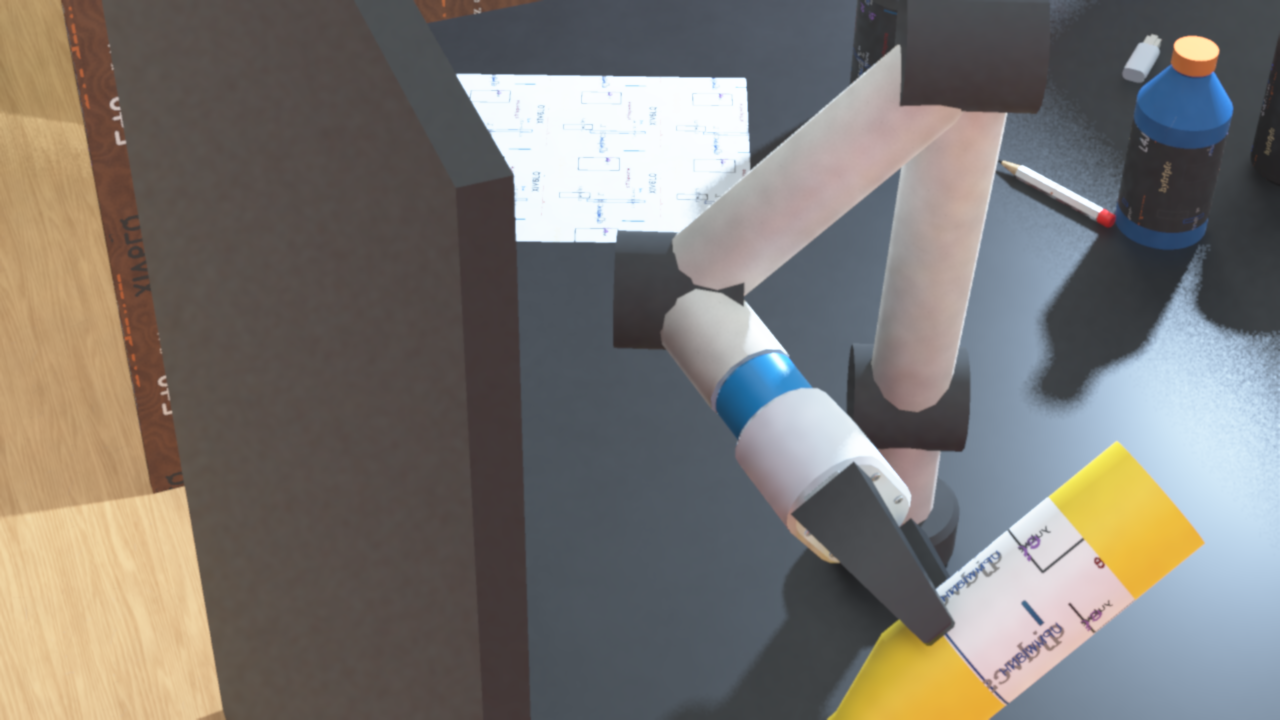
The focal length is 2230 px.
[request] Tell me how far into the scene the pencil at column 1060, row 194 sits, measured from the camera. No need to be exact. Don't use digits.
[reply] one hundred sixty-four centimetres
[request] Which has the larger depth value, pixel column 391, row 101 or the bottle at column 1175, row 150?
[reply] the bottle at column 1175, row 150
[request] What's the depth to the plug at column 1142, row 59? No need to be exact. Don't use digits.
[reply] one hundred seventy-seven centimetres
